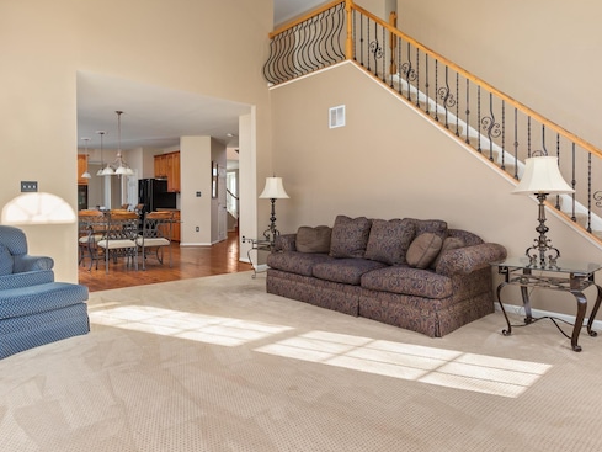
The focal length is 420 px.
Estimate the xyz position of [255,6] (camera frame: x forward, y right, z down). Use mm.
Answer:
(6663, -752, -3601)

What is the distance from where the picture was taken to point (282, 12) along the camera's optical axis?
30.0 feet

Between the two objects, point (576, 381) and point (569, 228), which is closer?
point (576, 381)

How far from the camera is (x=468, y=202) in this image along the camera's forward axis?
4470mm

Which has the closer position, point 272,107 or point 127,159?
point 272,107

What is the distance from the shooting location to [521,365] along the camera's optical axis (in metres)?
2.91

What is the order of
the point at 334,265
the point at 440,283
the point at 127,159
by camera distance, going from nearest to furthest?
1. the point at 440,283
2. the point at 334,265
3. the point at 127,159

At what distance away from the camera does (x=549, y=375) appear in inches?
108

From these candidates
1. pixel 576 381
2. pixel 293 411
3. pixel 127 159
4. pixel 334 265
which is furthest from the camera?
pixel 127 159

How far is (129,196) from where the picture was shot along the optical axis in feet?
40.5

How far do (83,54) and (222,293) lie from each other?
330 centimetres

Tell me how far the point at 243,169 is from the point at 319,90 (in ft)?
7.04

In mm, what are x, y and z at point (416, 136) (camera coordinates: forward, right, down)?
(4863, 1345, -1054)

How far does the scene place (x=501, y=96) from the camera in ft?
13.5

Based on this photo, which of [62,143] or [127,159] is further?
[127,159]

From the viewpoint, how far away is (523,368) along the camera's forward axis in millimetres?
2841

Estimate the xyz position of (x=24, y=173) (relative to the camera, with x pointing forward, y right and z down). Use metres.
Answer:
(4.46, -3.05, -0.58)

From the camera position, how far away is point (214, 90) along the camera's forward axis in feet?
20.2

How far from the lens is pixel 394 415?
221 centimetres

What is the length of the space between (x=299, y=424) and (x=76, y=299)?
2.29 metres

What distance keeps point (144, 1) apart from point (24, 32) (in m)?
1.57

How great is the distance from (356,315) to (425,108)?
279cm

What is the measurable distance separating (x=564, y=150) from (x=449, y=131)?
49.5 inches
